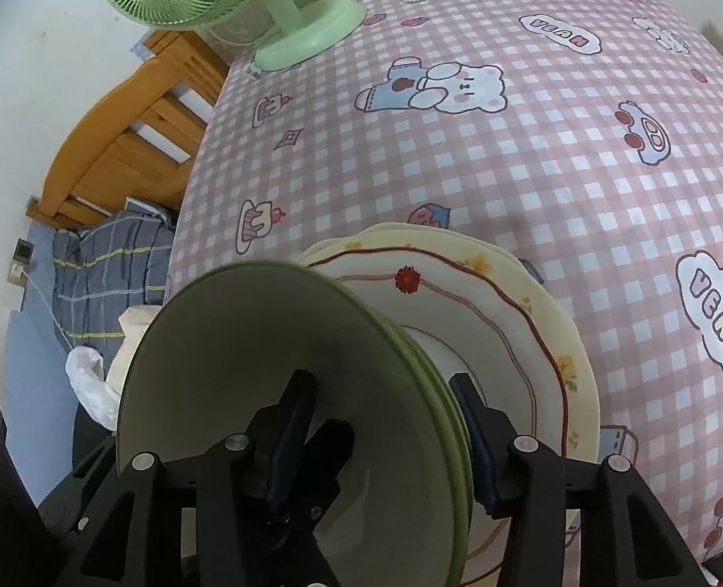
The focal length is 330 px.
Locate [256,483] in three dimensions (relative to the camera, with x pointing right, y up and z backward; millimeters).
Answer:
(-26, -45, -66)

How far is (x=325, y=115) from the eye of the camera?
0.276 meters

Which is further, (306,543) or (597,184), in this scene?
(597,184)

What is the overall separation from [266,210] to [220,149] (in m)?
0.143

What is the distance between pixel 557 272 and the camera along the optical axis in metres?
0.167

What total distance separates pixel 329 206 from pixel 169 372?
17.1cm

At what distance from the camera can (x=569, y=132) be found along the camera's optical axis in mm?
183

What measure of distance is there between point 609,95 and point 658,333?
198 millimetres

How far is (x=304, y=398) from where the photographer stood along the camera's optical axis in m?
0.099

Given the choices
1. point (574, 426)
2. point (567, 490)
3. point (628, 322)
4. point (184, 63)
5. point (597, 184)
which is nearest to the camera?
point (567, 490)

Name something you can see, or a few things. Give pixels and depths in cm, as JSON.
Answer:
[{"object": "table", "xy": [569, 157], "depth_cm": 17.9}, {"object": "cream plates", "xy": [532, 306], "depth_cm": 13.1}, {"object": "green bowls", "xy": [233, 350], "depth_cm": 11.7}]

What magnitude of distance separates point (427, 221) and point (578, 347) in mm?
125

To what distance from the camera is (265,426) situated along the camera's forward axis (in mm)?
84

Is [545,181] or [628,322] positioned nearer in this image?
[628,322]

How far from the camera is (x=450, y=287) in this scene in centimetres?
14.0

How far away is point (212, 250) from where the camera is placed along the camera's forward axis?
0.283 meters

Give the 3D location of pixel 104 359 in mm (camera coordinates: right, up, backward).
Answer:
(-699, -172, -669)

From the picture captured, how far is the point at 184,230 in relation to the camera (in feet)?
1.026
